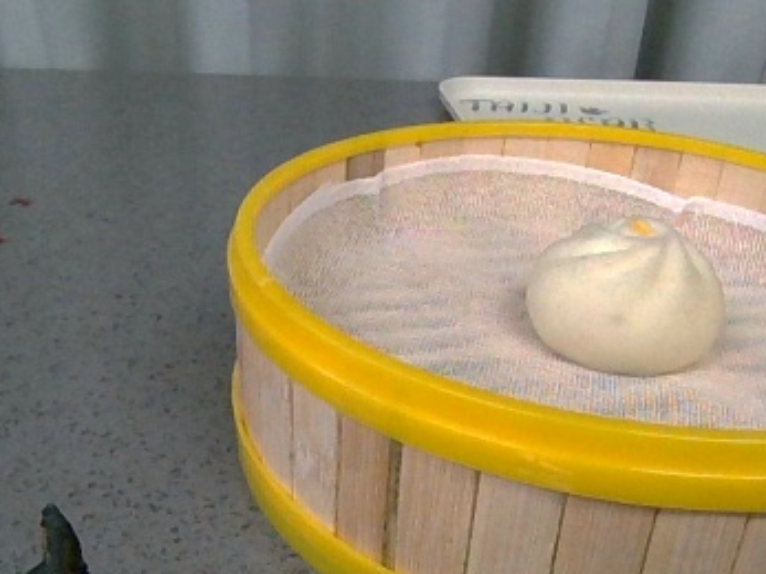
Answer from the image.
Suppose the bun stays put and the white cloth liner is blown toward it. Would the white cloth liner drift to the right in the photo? Yes
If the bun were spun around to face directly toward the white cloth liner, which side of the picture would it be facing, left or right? Left
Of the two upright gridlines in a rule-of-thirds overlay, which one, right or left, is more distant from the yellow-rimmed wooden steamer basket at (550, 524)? Left
